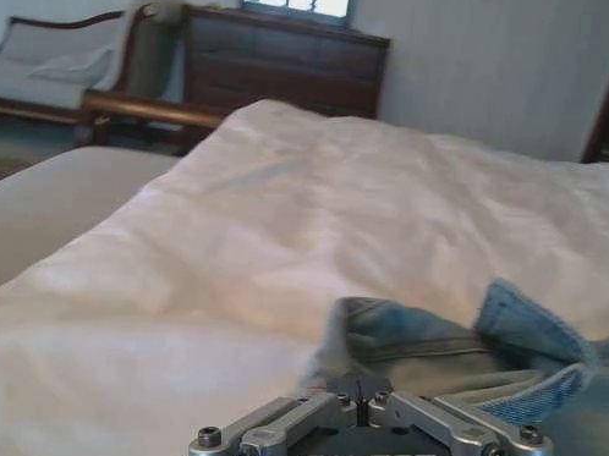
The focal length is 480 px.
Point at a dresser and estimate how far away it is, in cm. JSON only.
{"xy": [246, 58], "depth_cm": 274.6}
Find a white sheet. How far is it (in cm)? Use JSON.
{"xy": [177, 314], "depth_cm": 37.0}
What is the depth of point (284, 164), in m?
0.837
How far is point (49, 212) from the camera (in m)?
0.951
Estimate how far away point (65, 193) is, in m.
1.047
